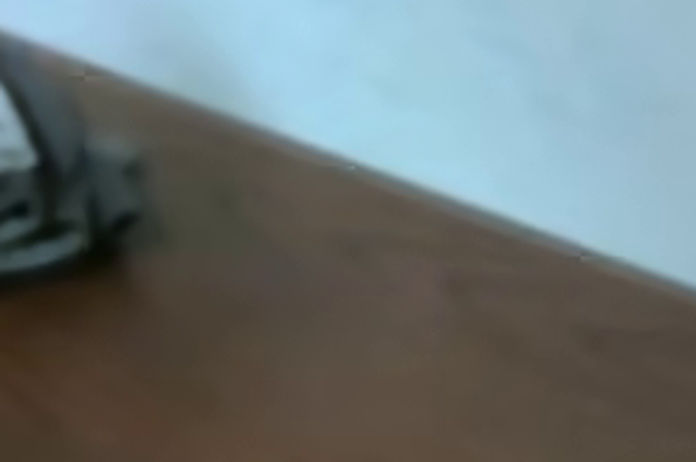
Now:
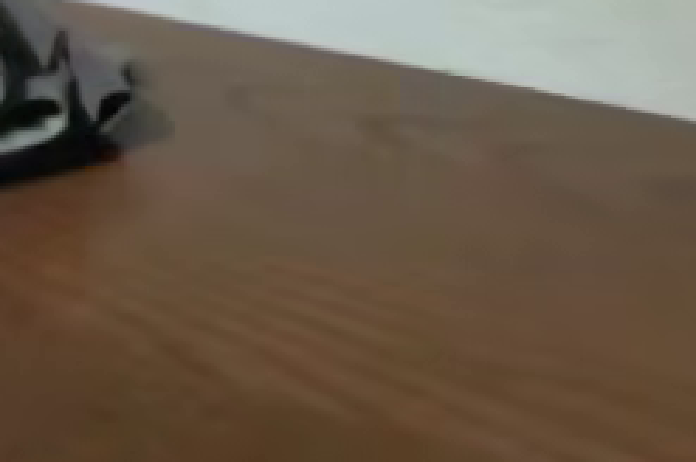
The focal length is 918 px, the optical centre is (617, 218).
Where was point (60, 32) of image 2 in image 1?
[79, 136]
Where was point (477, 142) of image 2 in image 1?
[433, 271]
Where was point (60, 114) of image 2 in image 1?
[81, 230]
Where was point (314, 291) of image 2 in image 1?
[288, 425]
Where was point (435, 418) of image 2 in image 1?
out of view
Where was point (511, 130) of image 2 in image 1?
[463, 261]
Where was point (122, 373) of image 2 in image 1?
out of view
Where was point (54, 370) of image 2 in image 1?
out of view
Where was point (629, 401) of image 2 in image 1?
out of view
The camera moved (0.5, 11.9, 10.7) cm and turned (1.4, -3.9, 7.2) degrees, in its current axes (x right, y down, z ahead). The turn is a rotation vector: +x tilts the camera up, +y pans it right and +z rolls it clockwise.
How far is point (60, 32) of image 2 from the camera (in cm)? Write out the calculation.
Same point in image 1: (79, 136)
Lens distortion: small
Without the rotation = (79, 136) rotated by (-1.4, 3.9, -7.2) degrees = (156, 223)
Disparity in y = 223 - 32 = 191 px
Pixels from centre = 223 - 218 = 5 px
Depth = (focal length * move down - pixels from centre * move ahead) / disparity = (918 * 11.9 - 5 * 10.7) / 191 = (10924.2 - 53.5) / 191 = 10870.7 / 191 = 56.9 cm
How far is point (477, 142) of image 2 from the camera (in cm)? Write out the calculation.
Same point in image 1: (433, 271)
Lens distortion: small
Without the rotation = (433, 271) rotated by (-1.4, 3.9, -7.2) degrees = (506, 311)
Disparity in y = 311 - 142 = 169 px
Pixels from centre = 311 - 218 = 93 px
Depth = (focal length * move down - pixels from centre * move ahead) / disparity = (918 * 11.9 - 93 * 10.7) / 169 = (10924.2 - 995.1) / 169 = 9929.1 / 169 = 58.8 cm
